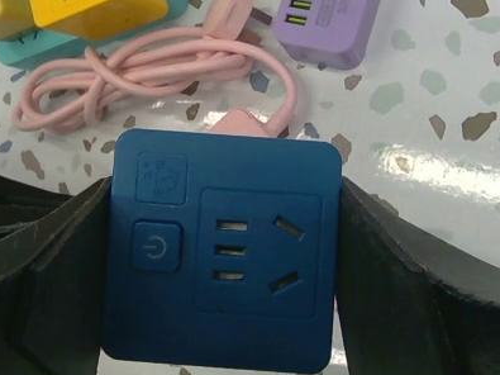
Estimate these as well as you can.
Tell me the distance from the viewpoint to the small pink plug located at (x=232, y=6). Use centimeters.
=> 30.1 cm
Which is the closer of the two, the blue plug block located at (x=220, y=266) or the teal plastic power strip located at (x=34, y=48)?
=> the blue plug block
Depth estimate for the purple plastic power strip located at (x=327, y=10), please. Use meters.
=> 0.278 m
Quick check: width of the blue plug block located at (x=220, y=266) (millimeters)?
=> 56 mm
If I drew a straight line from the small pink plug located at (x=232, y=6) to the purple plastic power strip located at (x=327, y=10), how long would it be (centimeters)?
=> 5.8 cm
